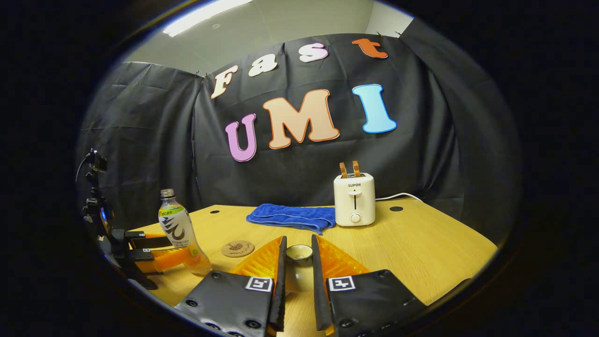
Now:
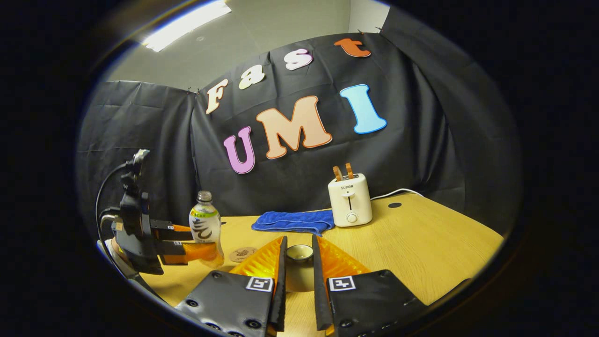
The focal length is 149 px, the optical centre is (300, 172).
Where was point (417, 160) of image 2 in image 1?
[422, 165]
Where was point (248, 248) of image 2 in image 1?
[242, 242]
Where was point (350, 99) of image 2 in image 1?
[362, 98]
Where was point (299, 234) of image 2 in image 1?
[297, 230]
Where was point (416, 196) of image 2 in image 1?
[417, 202]
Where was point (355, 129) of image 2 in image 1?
[364, 127]
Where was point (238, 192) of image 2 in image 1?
[235, 180]
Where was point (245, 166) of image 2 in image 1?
[246, 154]
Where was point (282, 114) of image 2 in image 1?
[291, 105]
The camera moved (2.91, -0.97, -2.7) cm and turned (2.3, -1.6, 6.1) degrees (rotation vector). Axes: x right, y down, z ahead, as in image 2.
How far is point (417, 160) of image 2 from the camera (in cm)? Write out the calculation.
Match in image 1: (422, 165)
Lens distortion: too large to triangulate
Depth ≈ 52.6 cm
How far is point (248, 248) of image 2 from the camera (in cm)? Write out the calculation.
Match in image 1: (242, 242)
Lens distortion: too large to triangulate
Depth ≈ 37.8 cm
